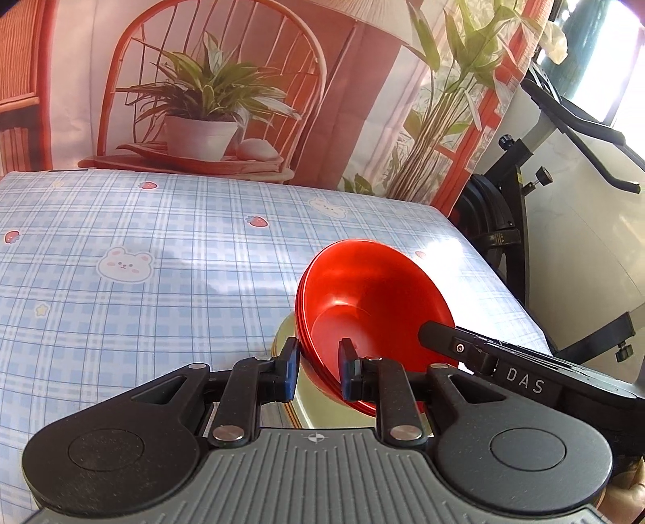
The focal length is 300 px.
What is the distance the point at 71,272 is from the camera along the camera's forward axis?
248 millimetres

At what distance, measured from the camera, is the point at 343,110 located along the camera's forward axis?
1.826ft

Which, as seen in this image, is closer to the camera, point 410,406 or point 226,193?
point 410,406

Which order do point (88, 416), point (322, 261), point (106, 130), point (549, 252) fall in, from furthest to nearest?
point (549, 252), point (106, 130), point (322, 261), point (88, 416)

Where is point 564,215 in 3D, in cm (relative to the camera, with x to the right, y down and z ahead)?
(90.1, -20.5, 80.0)

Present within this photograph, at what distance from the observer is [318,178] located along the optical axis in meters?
0.68

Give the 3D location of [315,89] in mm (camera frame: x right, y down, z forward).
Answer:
(-2, -349, 503)

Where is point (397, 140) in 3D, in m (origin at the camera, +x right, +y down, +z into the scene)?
(0.190, -0.307, 0.638)

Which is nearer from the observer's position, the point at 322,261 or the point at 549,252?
the point at 322,261

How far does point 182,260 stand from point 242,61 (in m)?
0.37

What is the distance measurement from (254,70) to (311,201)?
265 millimetres

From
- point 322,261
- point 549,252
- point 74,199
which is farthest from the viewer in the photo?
point 549,252

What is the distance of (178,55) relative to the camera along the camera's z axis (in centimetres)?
37.3

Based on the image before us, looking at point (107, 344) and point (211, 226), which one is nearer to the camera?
point (107, 344)

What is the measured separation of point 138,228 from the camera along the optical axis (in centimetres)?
32.7

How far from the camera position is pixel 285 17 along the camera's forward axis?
14.75 inches

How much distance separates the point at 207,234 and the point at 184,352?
0.552 ft

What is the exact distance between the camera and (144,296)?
0.880ft

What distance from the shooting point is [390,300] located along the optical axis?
0.707ft

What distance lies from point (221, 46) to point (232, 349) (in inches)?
18.80

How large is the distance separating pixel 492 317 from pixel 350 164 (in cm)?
45.2

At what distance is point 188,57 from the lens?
382mm

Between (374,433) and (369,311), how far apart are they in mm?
160
